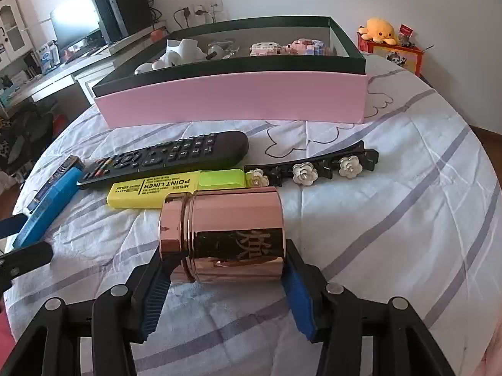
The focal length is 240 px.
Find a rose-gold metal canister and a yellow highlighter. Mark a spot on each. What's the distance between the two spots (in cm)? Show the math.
Rose-gold metal canister: pixel (226, 235), depth ≈ 9.1 cm
Yellow highlighter: pixel (147, 192), depth ≈ 15.2 cm
Offset in the image plane ≈ 5.4 cm
Depth offset = 15.2 - 9.1 = 6.1 cm
Straight-line distance = √(offset in the image plane² + depth offset²) = √(5.4² + 6.1²) = 8.1 cm
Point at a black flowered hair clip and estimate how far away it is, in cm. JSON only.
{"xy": [349, 161], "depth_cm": 13.1}
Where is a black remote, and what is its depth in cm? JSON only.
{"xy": [213, 151], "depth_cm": 16.4}
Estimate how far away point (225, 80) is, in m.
0.18
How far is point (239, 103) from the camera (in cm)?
19.6
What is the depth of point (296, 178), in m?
0.14
